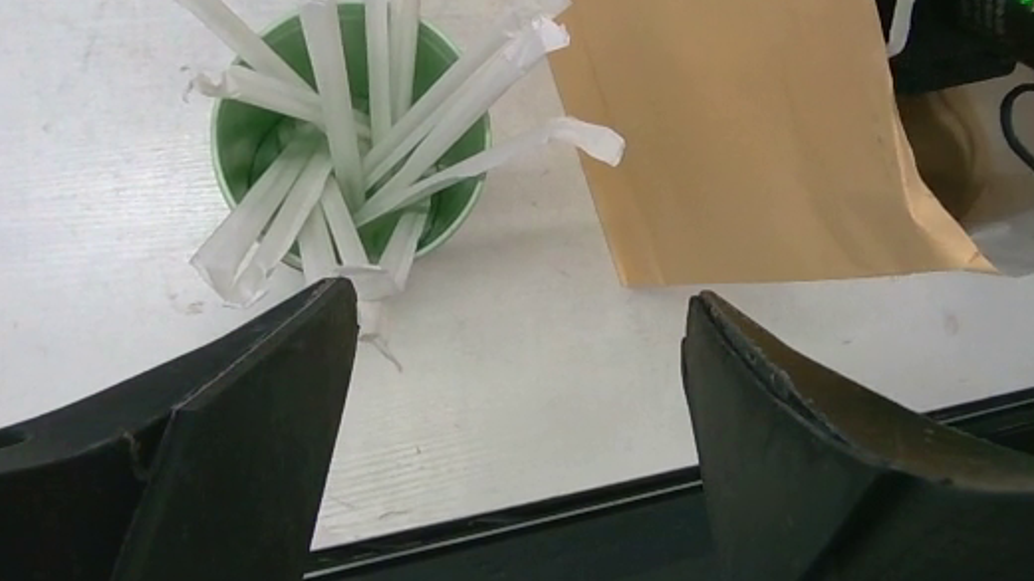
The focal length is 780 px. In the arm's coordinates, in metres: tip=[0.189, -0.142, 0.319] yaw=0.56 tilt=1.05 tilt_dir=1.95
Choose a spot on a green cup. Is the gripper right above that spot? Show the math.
Green cup: pixel (251, 135)
Going straight down, the gripper lands at: (382, 316)
Error right in the image ≈ -0.066 m
Error up in the image ≈ 0.073 m
Image right, in the arm's axes = (cos(yaw), sin(yaw)) = (cos(0.56), sin(0.56)) = (0.847, 0.531)
Image up, in the arm's axes = (-sin(yaw), cos(yaw)) = (-0.531, 0.847)
Move = error right · image right + error up · image up = -0.066 · (0.847, 0.531) + 0.073 · (-0.531, 0.847) = (-0.095, 0.027) m
Target = tip + move = (0.189, -0.142) + (-0.095, 0.027) = (0.094, -0.115) m
Distance to move = √((-0.095)² + 0.027²) = 0.099 m
Lined up (within 0.02 m)? 0.099 ≥ 0.02, so no
